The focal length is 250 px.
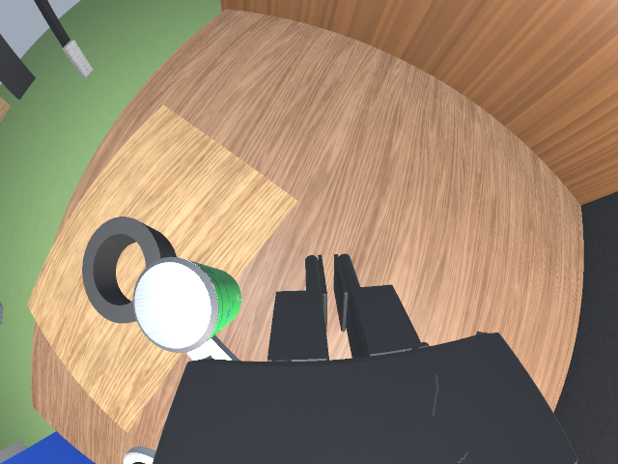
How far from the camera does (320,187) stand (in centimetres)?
30.2

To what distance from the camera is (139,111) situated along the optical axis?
292 millimetres

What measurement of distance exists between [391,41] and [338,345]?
0.52 m

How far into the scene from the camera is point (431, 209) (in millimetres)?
319

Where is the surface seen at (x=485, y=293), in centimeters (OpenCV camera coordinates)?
(27.3, 9.5, 30.6)

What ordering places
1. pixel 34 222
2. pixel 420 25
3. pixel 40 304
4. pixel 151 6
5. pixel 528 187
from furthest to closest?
pixel 151 6
pixel 34 222
pixel 528 187
pixel 420 25
pixel 40 304

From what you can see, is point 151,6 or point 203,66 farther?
point 151,6

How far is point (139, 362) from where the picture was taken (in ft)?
0.73

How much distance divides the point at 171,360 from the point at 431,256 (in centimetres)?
35.5

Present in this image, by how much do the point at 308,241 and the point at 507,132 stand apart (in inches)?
20.48

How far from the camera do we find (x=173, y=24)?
124.2cm

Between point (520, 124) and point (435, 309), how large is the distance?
0.47 meters

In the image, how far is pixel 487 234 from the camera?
32.8cm

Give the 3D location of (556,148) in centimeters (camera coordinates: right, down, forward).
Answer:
(59.3, -20.0, 35.1)

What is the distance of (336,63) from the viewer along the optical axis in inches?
14.11

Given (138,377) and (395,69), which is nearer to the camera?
(138,377)

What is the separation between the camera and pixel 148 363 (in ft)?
0.74
